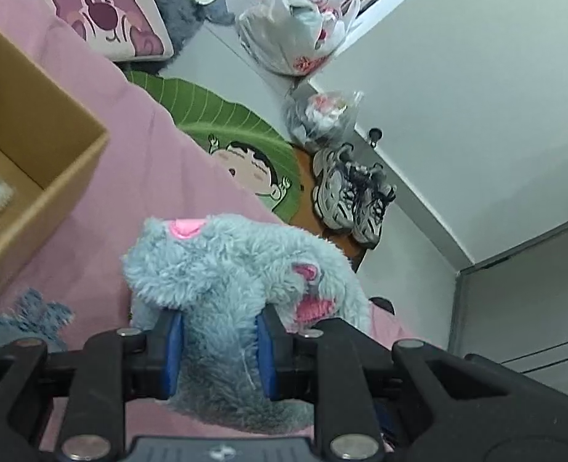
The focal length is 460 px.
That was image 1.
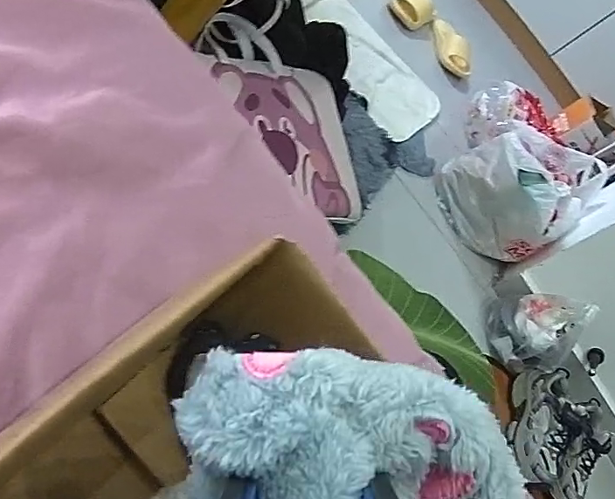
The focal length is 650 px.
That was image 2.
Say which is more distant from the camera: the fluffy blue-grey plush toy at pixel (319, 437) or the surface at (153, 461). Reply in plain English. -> The more distant is the surface at (153, 461).
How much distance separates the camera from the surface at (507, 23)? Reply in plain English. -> About 88.1 inches from the camera.
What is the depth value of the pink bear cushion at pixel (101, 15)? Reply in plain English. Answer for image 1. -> The pink bear cushion at pixel (101, 15) sits about 32.9 inches away.
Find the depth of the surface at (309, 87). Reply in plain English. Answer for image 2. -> Roughly 43.8 inches from the viewpoint.
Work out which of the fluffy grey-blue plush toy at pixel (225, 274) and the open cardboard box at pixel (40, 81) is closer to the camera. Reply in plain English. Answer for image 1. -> The fluffy grey-blue plush toy is in front.
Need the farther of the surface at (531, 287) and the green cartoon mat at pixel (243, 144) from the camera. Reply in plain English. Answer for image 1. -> The surface at (531, 287) is farther.
